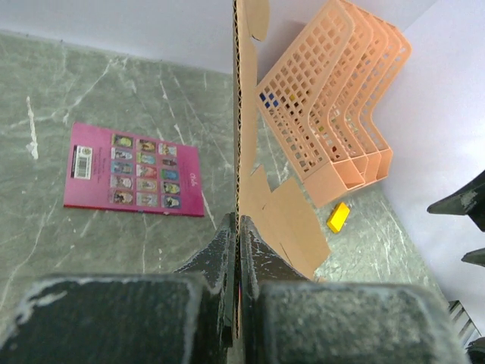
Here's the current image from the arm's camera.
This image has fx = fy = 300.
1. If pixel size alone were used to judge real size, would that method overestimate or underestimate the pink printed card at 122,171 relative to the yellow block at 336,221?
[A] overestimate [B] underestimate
A
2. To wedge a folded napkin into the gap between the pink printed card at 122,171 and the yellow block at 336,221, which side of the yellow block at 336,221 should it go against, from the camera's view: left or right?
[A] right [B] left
B
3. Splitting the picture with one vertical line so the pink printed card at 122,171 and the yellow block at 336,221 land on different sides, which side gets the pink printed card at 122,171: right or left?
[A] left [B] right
A
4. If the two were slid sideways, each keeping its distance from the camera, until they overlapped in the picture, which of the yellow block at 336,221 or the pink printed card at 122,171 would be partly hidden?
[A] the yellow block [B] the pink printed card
A
